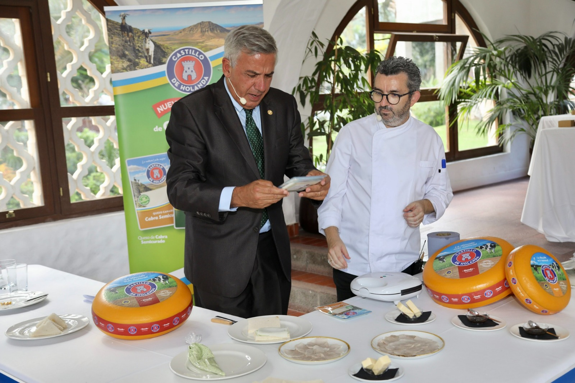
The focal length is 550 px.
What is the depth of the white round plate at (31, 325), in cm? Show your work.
Endpoints: (5, 333), (89, 322)
Physical size ≈ 27.0 cm
Apparent size = √((89 − 5)² + (333 − 322)²) = 85 px
Depth = focal length × physical size / apparent size = 550 × 27.0 / 85 = 174.7 cm
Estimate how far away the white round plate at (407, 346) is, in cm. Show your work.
Endpoints: (371, 344), (444, 344)
Physical size ≈ 19.7 cm
Apparent size = 444 − 371 = 73 px
Depth = focal length × physical size / apparent size = 550 × 19.7 / 73 = 148.4 cm
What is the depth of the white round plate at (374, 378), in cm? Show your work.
Endpoints: (347, 373), (404, 372)
Physical size ≈ 13.2 cm
Apparent size = √((404 − 347)² + (373 − 372)²) = 57 px
Depth = focal length × physical size / apparent size = 550 × 13.2 / 57 = 127.4 cm
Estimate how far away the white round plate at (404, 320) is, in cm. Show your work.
Endpoints: (384, 316), (435, 318)
Physical size ≈ 15.5 cm
Apparent size = √((435 − 384)² + (318 − 316)²) = 51 px
Depth = focal length × physical size / apparent size = 550 × 15.5 / 51 = 167.2 cm
